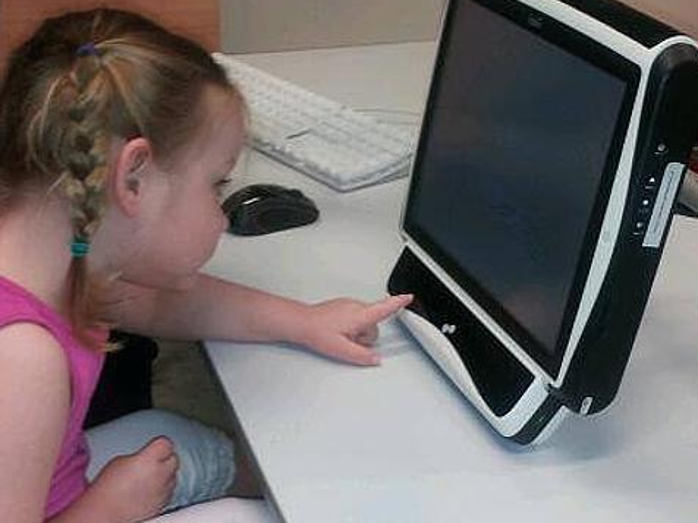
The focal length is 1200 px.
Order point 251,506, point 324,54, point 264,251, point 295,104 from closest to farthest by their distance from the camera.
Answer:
point 251,506
point 264,251
point 295,104
point 324,54

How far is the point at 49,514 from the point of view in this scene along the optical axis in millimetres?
903

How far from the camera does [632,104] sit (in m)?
0.73

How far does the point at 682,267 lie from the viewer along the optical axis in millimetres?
1124

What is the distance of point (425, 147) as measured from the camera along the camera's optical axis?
1012 millimetres

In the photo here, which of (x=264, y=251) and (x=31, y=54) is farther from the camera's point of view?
(x=264, y=251)

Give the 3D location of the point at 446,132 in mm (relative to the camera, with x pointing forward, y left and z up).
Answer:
(983, -80, 106)

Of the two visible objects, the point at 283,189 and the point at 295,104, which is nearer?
the point at 283,189

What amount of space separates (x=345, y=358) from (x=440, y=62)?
0.25 m

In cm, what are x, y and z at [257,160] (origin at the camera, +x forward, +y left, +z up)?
(130, 10, 11)

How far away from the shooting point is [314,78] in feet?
5.06

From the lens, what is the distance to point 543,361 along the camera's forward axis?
0.83 meters

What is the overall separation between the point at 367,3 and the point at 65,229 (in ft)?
3.62

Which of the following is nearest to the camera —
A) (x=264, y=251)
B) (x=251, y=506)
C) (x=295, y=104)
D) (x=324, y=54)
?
(x=251, y=506)

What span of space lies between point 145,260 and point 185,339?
0.13 metres

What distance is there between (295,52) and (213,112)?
814 millimetres

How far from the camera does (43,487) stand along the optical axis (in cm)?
80

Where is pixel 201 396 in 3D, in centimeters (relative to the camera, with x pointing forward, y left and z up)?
(195, 24, -22)

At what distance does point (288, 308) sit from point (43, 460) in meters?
0.26

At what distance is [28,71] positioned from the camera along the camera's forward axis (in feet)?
2.77

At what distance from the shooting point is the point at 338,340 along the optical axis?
952mm

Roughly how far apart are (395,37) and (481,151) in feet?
3.30

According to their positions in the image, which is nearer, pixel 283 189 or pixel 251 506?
pixel 251 506
